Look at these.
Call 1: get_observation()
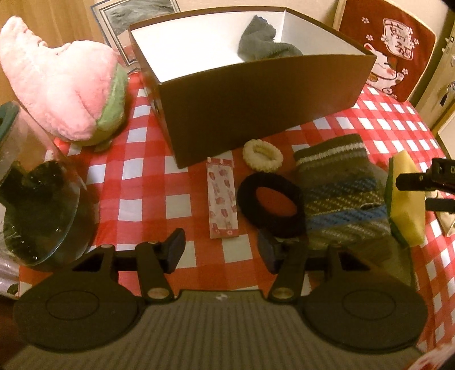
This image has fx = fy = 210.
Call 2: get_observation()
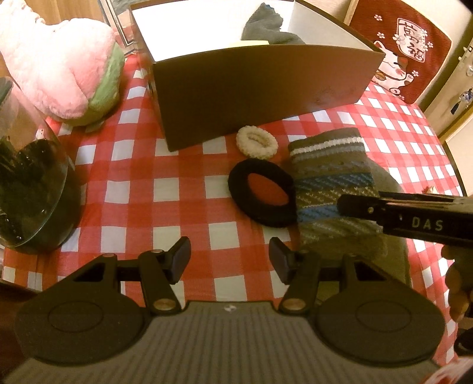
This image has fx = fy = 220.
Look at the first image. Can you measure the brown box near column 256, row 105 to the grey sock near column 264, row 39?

10.0 inches.

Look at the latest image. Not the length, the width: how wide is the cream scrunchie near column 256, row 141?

1.9 inches.

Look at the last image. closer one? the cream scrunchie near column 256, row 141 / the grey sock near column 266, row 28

The cream scrunchie.

